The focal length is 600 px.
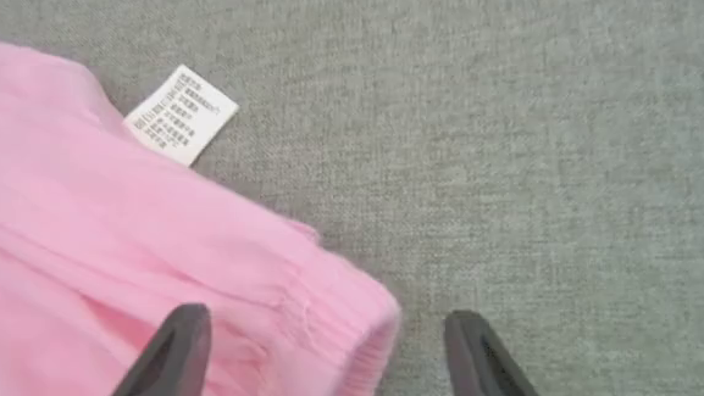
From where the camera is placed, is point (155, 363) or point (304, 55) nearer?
point (155, 363)

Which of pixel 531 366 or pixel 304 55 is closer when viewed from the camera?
pixel 531 366

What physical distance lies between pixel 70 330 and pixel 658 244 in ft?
0.44

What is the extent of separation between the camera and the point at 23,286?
0.15 meters

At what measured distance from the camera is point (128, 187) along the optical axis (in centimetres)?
14.8

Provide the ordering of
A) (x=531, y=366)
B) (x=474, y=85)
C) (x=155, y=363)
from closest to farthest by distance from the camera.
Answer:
(x=155, y=363)
(x=531, y=366)
(x=474, y=85)

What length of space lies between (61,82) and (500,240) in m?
0.13

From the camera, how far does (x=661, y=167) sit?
0.402 feet

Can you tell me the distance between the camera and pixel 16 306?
152 mm

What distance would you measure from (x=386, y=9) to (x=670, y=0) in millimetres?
61

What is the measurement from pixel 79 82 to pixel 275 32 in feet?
0.20

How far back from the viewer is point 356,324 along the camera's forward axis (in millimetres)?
118

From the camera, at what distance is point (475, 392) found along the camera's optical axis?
8.9 centimetres

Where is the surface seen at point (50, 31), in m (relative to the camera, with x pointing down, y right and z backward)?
(-0.054, -0.097, -0.194)

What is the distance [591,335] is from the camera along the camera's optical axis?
11.5 cm

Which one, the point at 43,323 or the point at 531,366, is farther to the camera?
the point at 43,323

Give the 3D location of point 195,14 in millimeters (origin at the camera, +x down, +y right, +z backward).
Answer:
(-52, -44, -175)

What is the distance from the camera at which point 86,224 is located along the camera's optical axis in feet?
0.49

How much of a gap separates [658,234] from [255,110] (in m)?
0.10

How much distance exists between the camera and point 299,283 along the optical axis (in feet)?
0.40

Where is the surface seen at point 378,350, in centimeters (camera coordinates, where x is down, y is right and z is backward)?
(3.1, 0.6, -12.2)

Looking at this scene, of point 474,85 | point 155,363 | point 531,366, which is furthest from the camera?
point 474,85
